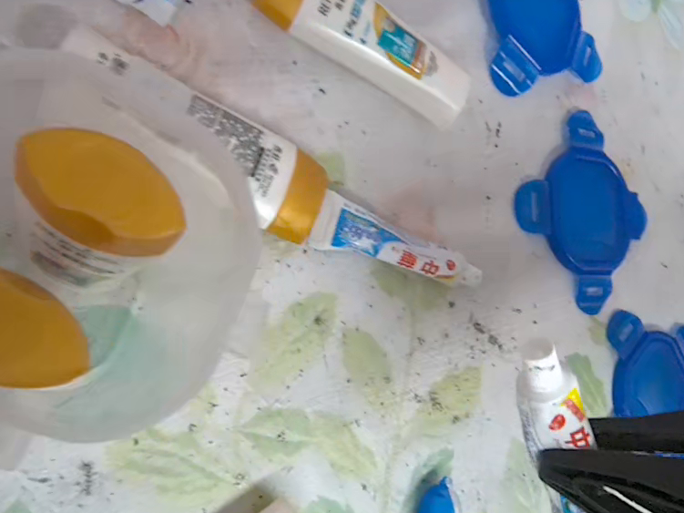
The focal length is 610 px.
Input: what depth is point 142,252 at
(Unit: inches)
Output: 6.7in
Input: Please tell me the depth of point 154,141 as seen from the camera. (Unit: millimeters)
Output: 168mm
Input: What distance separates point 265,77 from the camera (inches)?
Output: 12.4in
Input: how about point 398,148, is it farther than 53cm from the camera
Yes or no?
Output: No
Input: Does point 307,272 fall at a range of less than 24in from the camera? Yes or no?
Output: Yes
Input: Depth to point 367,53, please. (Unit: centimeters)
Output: 31.8cm
